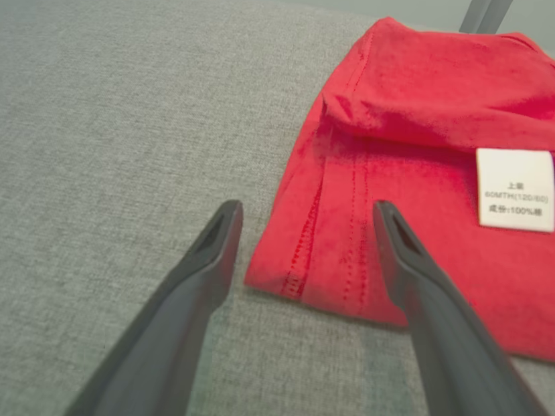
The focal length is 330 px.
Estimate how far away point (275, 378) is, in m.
0.090
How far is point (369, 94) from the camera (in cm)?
15.0
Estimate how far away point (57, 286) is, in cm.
9.8
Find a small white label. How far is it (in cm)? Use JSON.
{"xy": [513, 171], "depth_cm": 12.4}
